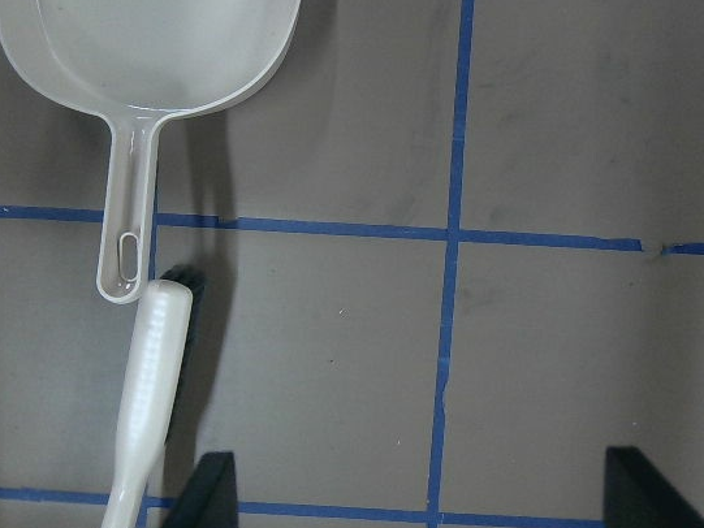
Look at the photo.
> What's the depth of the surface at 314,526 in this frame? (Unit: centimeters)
51.5
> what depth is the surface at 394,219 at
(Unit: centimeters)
48.5
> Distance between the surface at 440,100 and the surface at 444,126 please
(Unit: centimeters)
2.1
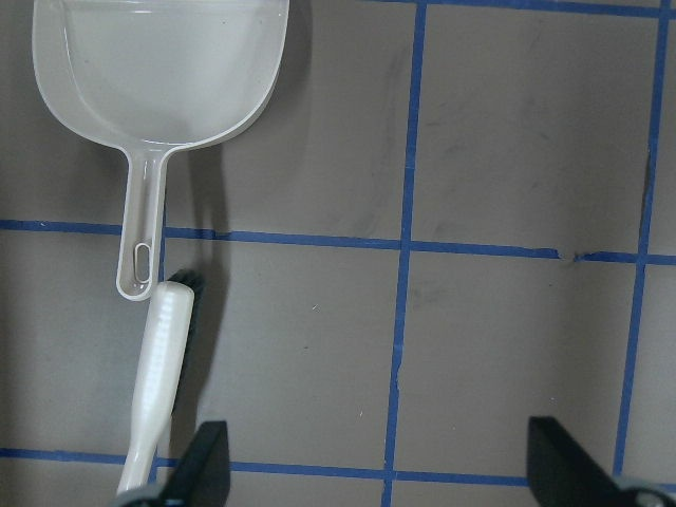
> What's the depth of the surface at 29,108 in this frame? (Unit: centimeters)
47.8
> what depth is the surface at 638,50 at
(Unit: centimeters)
47.1
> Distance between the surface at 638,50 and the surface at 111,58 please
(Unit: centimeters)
50.8
